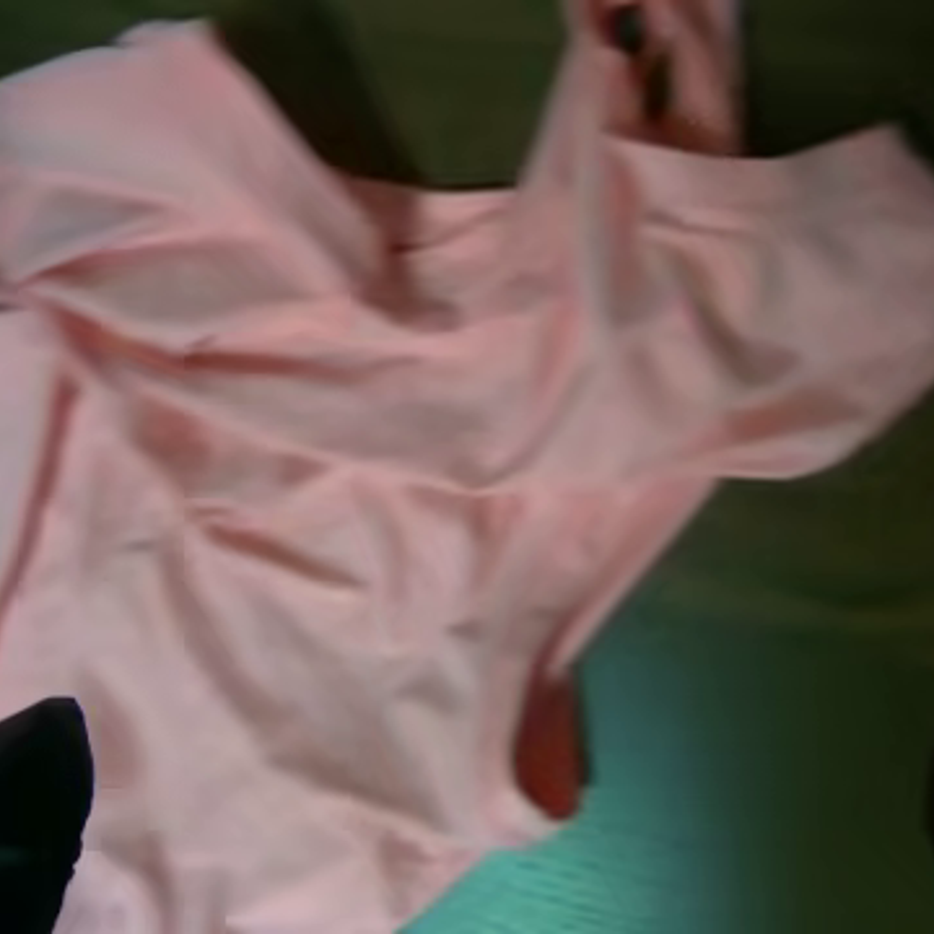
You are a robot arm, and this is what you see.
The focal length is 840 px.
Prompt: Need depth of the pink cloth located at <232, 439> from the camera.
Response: ~36.4 centimeters

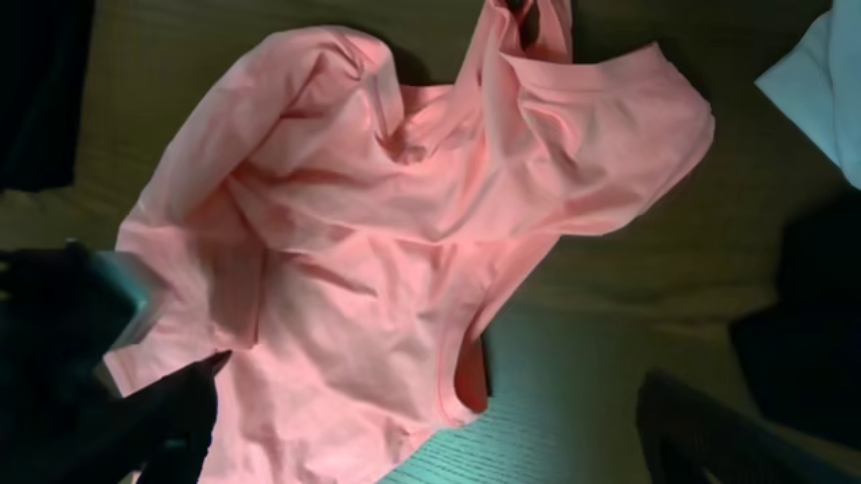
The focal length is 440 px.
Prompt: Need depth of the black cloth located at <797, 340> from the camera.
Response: ~26.7 centimeters

